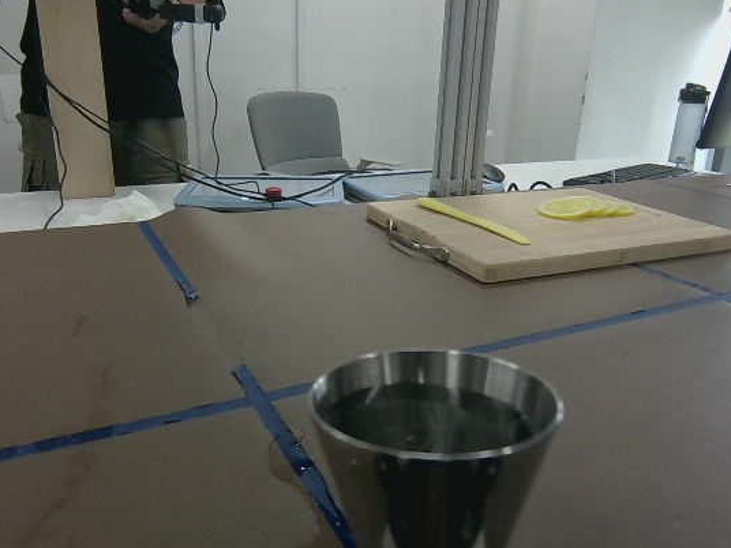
| the point at (134, 337) distance to camera | 42.3 cm |
| depth at the point at (74, 311) | 45.8 cm |
| the point at (83, 165) z distance from camera | 119.1 cm |
| farther from viewpoint the point at (664, 181) vs the point at (280, 186) | The point at (280, 186) |
| est. distance the point at (74, 311) to the point at (664, 181) | 91.4 cm |
| estimated depth of the point at (66, 168) | 118.1 cm |
| the point at (72, 25) depth (from camera) | 112.3 cm |
